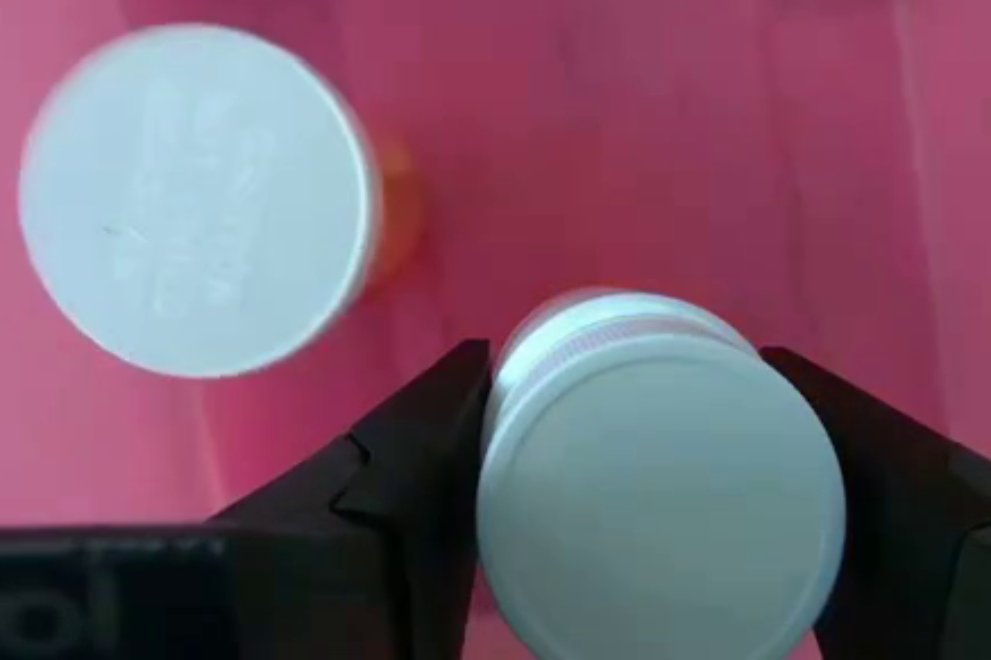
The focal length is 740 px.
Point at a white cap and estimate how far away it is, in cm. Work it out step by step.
Position in the image: (198, 175)
Edge pixels: (71, 73), (323, 325)
Size in the image = sqrt((323 - 71)**2 + (325 - 73)**2) = 356 px
Actual size ~ 4.6 cm
Distance from the camera = focal length * actual size / size in the image = 740 * 4.6 / 356 = 9.6 cm
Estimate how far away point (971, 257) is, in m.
0.166
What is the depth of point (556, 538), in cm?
6.9
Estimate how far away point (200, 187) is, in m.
0.093
